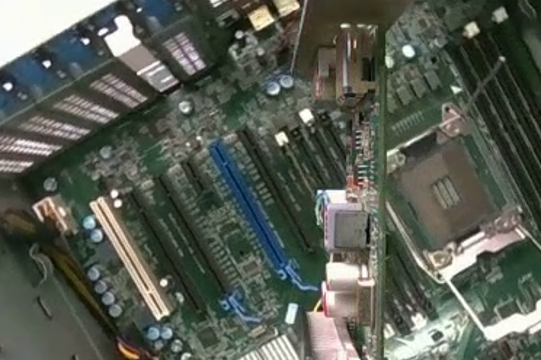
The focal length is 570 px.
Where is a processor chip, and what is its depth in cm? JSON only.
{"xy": [439, 183], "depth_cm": 37.4}
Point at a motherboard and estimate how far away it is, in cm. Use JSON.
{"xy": [188, 205], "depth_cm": 37.1}
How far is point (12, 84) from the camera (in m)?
0.25
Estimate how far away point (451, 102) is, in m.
0.37
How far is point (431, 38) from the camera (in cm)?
36.7
